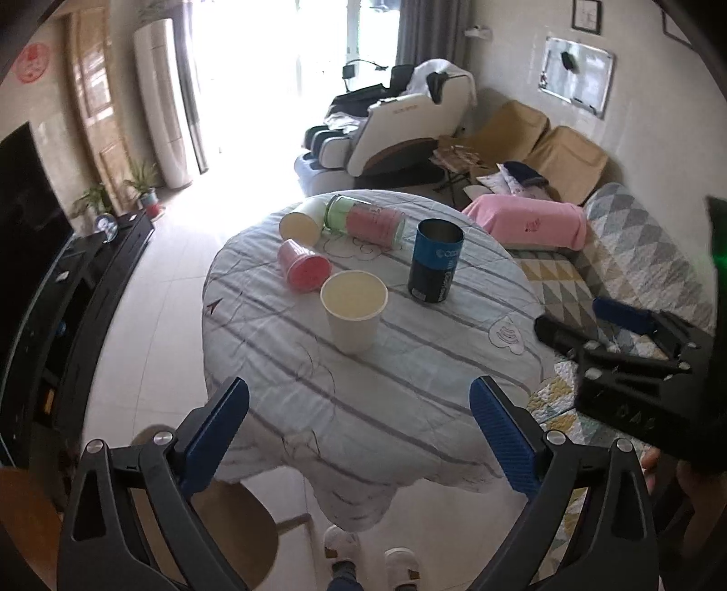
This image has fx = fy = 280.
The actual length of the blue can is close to twelve centimetres.
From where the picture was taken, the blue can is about thirty-five centimetres away.
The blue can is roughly six centimetres across.
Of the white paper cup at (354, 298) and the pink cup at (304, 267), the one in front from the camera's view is the white paper cup.
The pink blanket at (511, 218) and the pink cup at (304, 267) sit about eighty-six centimetres from each other.
